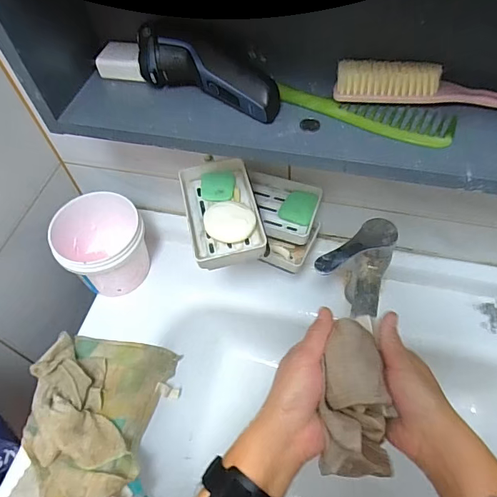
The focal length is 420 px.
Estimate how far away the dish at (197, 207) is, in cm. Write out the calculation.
Edge pixels: (210, 162), (235, 263)
Physical span ≈ 11.9 cm
Span in the image = √((235 − 210)² + (263 − 162)²) = 104 px
Distance from the camera = focal length × physical span / span in the image = 420 × 11.9 / 104 = 48.1 cm
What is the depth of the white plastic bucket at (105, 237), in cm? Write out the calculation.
Edge pixels: (101, 191), (101, 295)
Physical span ≈ 15.7 cm
Span in the image = 295 − 191 = 104 px
Distance from the camera = focal length × physical span / span in the image = 420 × 15.7 / 104 = 63.4 cm
